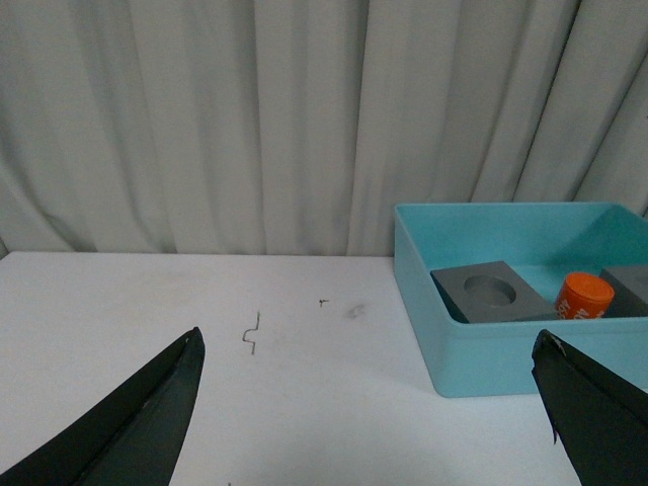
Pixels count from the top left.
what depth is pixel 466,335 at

0.345 meters

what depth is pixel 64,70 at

0.446 meters

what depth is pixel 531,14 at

0.425 meters

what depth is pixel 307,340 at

0.467 meters

